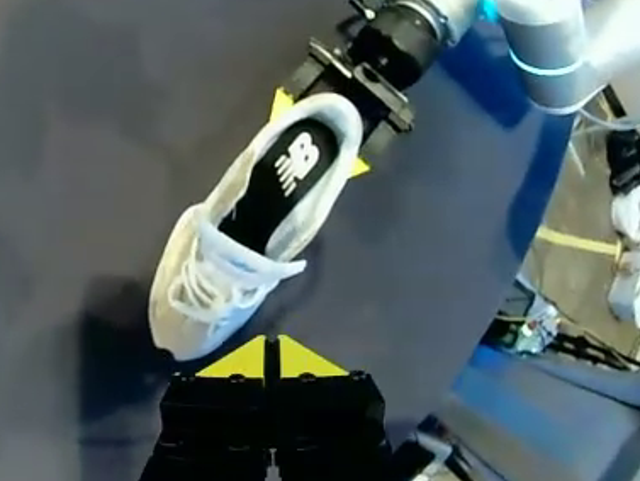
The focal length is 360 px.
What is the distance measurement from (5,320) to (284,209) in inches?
14.39

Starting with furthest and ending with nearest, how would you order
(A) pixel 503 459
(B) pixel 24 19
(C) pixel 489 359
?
(C) pixel 489 359
(A) pixel 503 459
(B) pixel 24 19

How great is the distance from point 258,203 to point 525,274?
1506 millimetres

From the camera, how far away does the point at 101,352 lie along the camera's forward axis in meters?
0.336

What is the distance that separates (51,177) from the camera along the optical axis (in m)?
0.311

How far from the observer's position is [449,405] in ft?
2.528

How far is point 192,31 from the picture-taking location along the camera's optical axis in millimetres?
342

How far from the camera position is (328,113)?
0.956 ft

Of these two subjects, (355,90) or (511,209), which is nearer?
(355,90)

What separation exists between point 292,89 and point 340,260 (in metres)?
0.190

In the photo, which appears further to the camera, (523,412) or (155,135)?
(523,412)

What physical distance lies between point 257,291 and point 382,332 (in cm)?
19.0

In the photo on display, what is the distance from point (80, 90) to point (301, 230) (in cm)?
29.8

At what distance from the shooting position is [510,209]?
461 millimetres

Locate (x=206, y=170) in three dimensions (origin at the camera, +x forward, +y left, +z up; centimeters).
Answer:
(35.7, 11.8, 7.2)

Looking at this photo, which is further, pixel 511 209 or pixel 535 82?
pixel 511 209

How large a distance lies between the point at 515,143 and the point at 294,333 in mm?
404

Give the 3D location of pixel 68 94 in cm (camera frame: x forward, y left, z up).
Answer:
(30.9, 28.3, 16.1)

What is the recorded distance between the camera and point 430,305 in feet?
1.418

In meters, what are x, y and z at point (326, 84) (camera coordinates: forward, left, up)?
(0.338, -0.010, 0.156)

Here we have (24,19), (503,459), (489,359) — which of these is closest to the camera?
(24,19)

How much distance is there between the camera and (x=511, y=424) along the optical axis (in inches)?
22.34

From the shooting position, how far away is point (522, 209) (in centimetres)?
46.8
